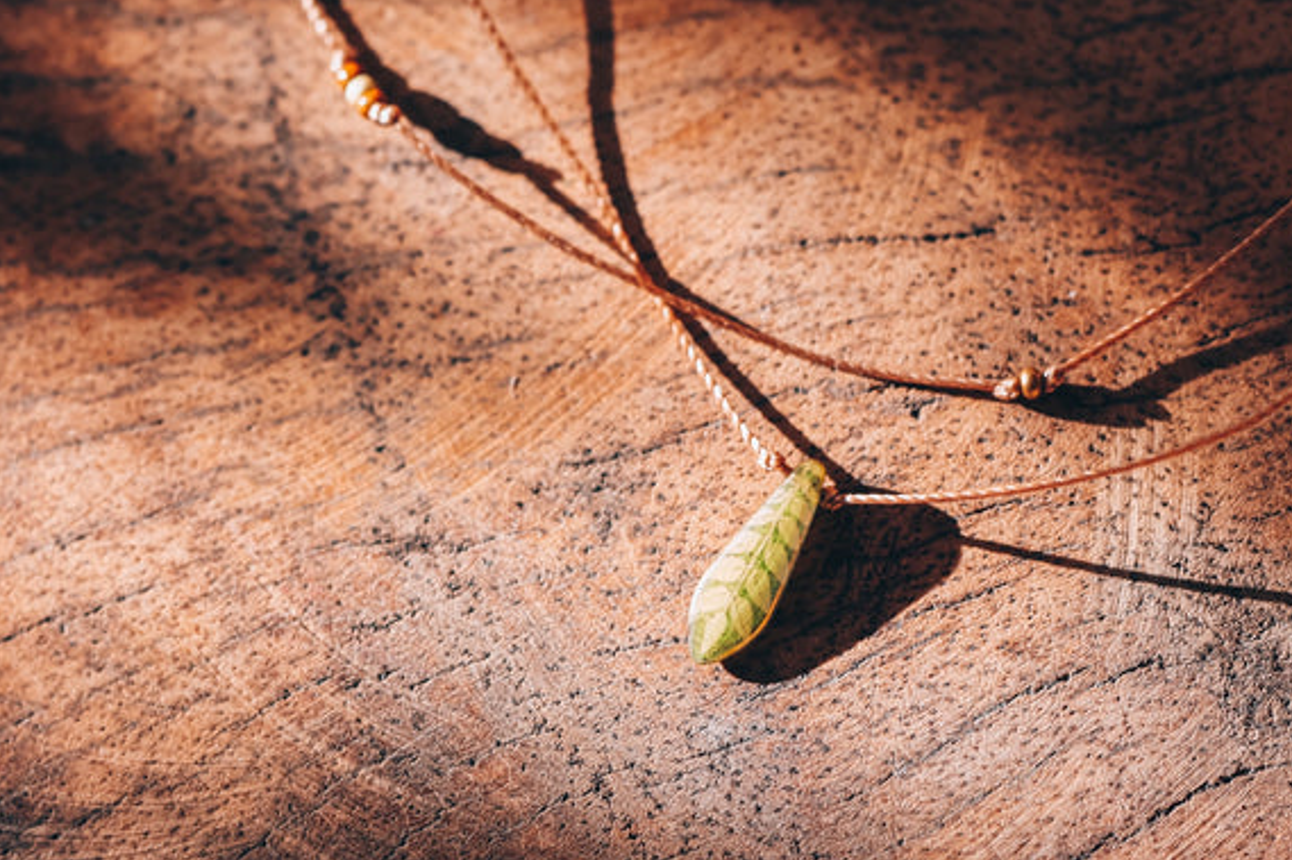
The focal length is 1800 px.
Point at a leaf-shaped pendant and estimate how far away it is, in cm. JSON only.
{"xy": [752, 570], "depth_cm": 12.4}
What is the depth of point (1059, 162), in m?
0.14
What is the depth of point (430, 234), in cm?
14.5
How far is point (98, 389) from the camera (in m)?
0.14
